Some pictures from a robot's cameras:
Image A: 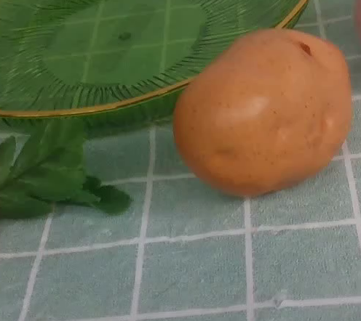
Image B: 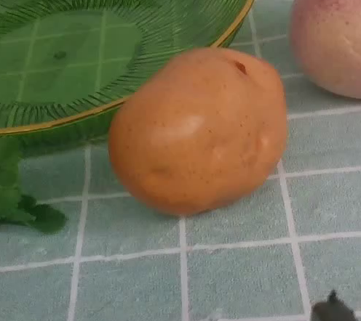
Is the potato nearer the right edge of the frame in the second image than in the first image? No.
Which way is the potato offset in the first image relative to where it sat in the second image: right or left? Right.
